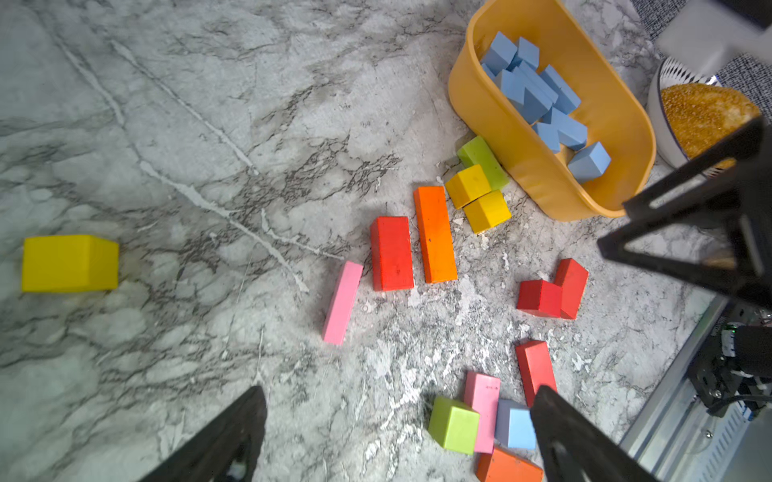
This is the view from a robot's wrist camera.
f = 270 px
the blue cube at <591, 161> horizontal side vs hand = right
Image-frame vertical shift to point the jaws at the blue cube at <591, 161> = up
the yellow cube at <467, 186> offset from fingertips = right by 70 mm, up by 18 mm, forward by 192 mm
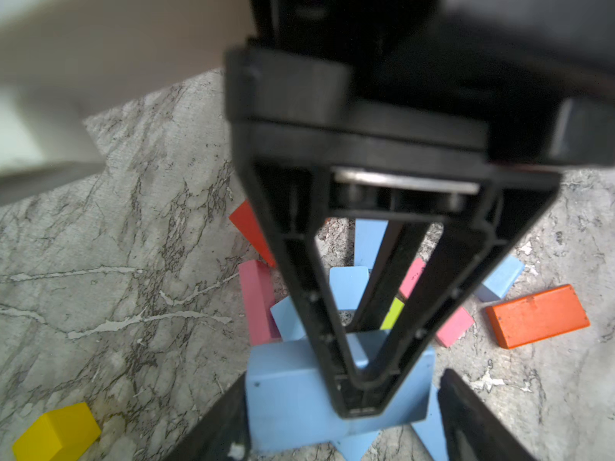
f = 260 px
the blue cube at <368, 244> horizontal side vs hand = right
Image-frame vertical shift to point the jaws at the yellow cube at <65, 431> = down
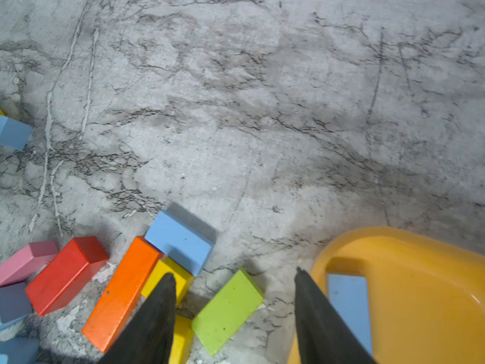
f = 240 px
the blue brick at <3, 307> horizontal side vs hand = left
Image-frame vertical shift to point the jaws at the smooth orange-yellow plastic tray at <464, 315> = down
